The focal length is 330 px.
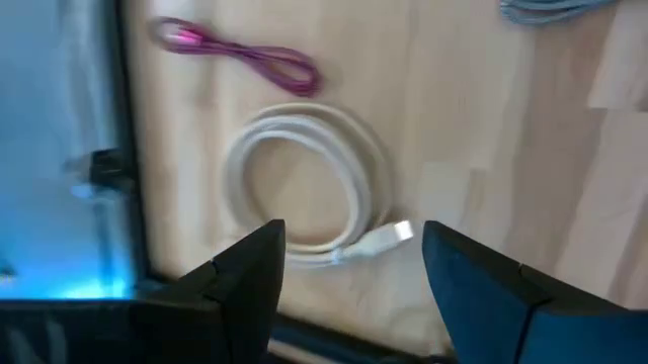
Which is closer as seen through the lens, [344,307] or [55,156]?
[344,307]

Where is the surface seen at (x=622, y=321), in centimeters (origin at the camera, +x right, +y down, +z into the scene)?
(3.9, 1.8, 4.3)

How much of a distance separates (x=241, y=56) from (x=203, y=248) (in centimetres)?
19.5

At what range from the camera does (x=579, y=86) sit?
19.6cm

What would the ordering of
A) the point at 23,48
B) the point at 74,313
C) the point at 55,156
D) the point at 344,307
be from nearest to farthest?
the point at 74,313 → the point at 344,307 → the point at 23,48 → the point at 55,156

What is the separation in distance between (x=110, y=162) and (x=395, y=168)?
0.911ft

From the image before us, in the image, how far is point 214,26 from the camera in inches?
10.45

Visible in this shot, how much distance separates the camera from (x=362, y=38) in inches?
9.07

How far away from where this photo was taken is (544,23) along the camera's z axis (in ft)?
0.63

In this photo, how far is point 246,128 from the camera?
276 mm

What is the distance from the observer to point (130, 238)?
0.35 meters

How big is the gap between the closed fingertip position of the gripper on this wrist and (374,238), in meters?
0.14

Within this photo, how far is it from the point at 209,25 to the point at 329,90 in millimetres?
116

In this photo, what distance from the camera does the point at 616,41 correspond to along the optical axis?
0.18m

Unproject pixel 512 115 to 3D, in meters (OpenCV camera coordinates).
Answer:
(0.122, -0.045, 0.213)

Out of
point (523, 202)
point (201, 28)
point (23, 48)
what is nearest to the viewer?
point (523, 202)

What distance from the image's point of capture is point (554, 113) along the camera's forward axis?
0.20 metres

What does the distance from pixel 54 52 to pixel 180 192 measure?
199mm

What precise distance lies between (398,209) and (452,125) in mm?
74

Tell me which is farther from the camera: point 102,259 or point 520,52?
point 102,259

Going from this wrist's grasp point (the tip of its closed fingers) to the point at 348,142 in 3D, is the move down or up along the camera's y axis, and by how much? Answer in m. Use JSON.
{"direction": "up", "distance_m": 0.051}

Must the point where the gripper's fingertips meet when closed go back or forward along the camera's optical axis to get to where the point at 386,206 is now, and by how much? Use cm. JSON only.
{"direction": "forward", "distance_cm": 14.8}

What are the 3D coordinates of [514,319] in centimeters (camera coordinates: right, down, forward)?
(3.6, 2.6, 6.3)

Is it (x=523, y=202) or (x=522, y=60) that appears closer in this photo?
(x=522, y=60)

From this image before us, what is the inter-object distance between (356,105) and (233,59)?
11.1cm

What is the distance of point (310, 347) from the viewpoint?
1.007 feet

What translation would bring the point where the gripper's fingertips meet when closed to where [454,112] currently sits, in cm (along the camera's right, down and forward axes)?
(7.7, -6.8, 11.5)
